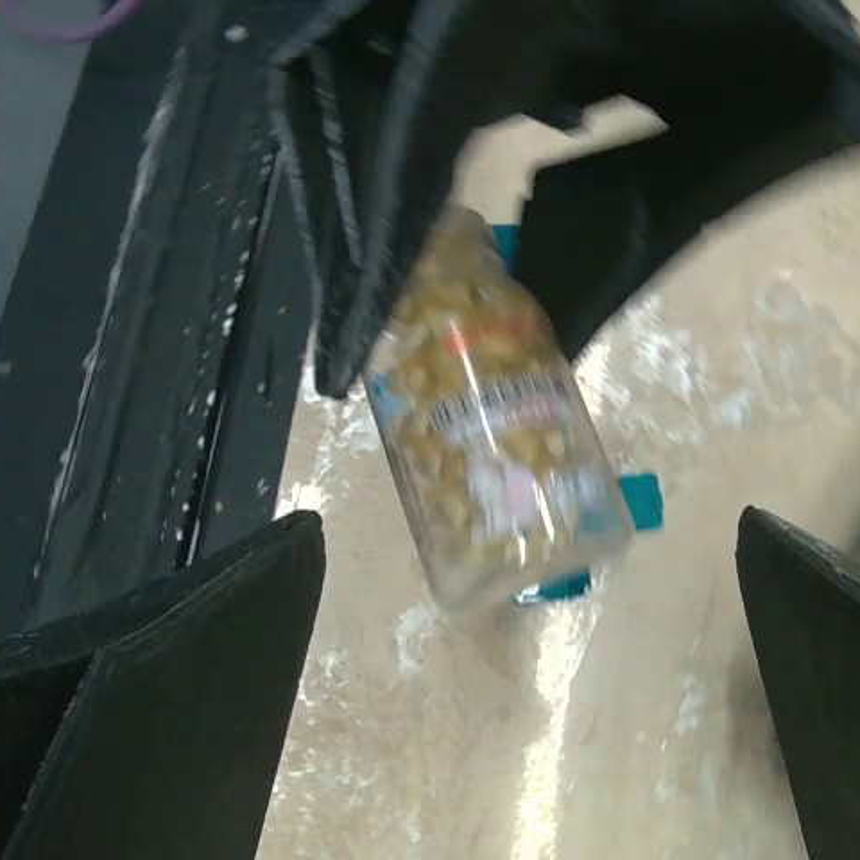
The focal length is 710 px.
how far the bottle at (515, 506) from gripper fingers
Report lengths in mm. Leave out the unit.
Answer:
5
